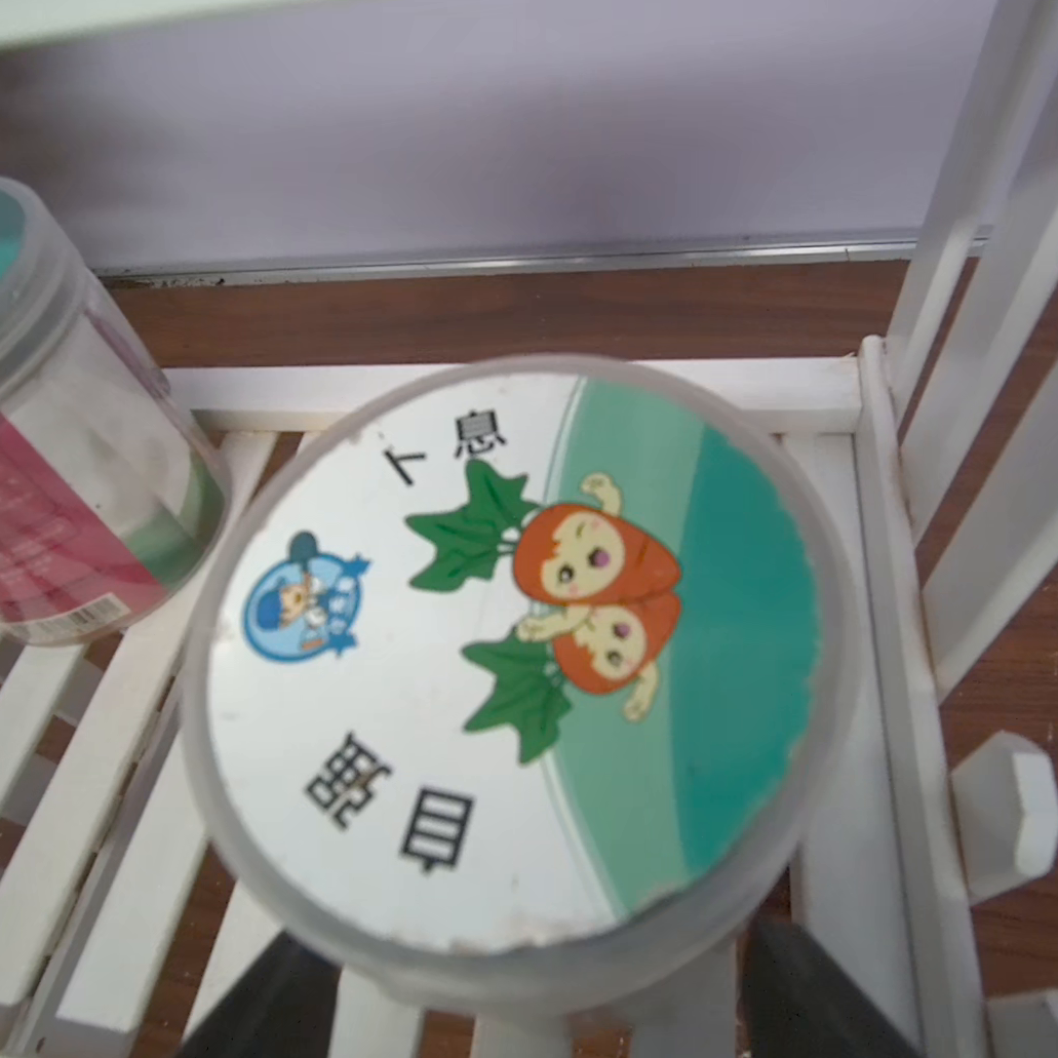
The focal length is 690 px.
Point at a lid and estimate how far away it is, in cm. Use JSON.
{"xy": [517, 674], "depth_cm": 9.2}
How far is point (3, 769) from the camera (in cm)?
19.7
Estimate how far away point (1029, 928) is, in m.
0.246
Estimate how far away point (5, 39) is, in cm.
7.5
